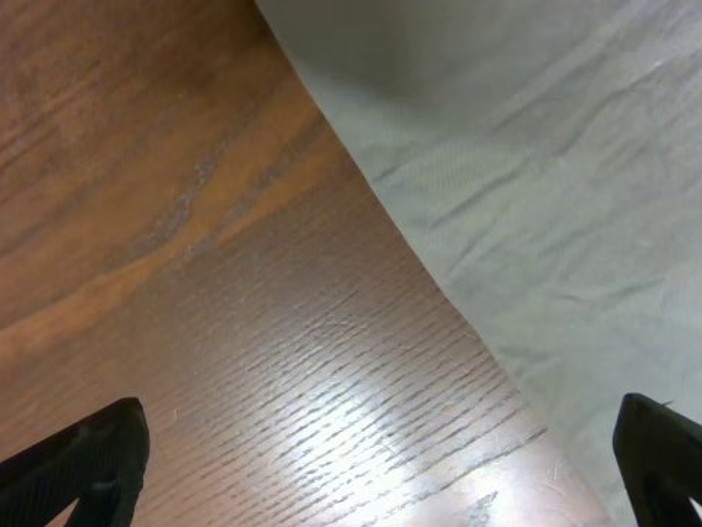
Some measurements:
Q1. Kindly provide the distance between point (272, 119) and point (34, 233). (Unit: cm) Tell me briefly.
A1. Looks like 11.8 cm.

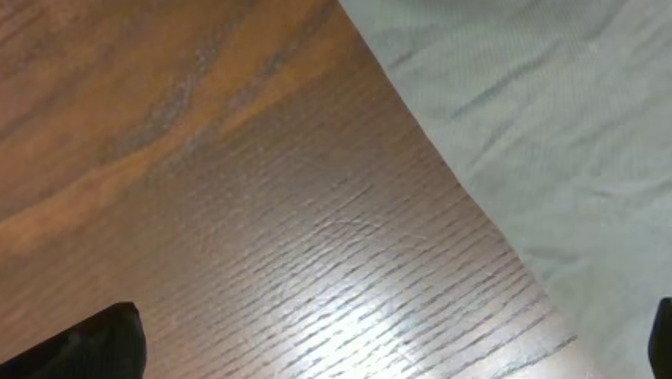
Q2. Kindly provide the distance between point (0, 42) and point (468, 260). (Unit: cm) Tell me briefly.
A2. Looks like 20.9 cm.

